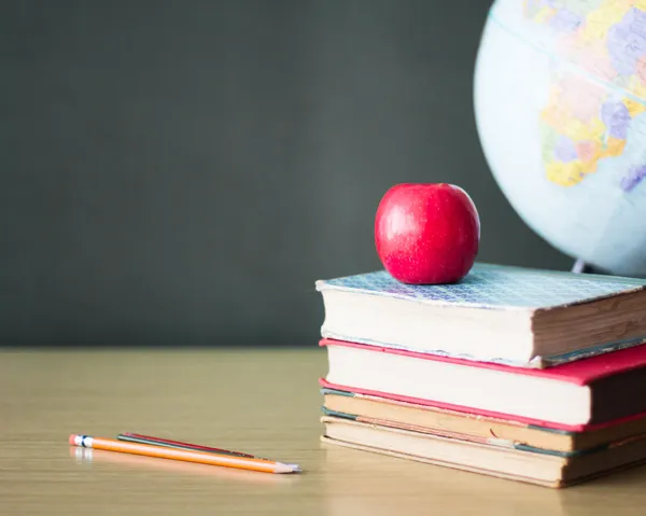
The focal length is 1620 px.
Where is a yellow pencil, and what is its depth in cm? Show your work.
Location: (183, 454)
Opposite edges: (71, 438), (299, 471)
Span in the image = sqrt((299 - 71)^2 + (471 - 438)^2) = 230 px
Real span: about 16.7 cm
Distance = focal length * real span / span in the image = 1620 * 16.7 / 230 = 117.6 cm
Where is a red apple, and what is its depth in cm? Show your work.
Location: (426, 233)
Opposite edges: (377, 210), (476, 254)
Span in the image = sqrt((476 - 377)^2 + (254 - 210)^2) = 108 px
Real span: about 8.1 cm
Distance = focal length * real span / span in the image = 1620 * 8.1 / 108 = 121.5 cm
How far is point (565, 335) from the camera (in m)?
1.138
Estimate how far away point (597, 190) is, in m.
1.253
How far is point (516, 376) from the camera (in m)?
1.129
